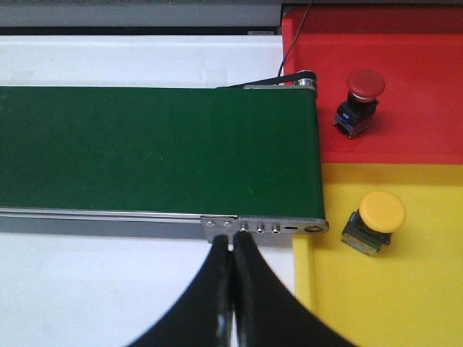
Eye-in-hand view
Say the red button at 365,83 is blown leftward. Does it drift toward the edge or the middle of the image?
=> the middle
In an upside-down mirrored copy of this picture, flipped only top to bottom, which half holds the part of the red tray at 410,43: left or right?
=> right
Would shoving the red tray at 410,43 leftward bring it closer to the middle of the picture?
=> yes
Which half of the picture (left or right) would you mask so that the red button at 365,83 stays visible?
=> left
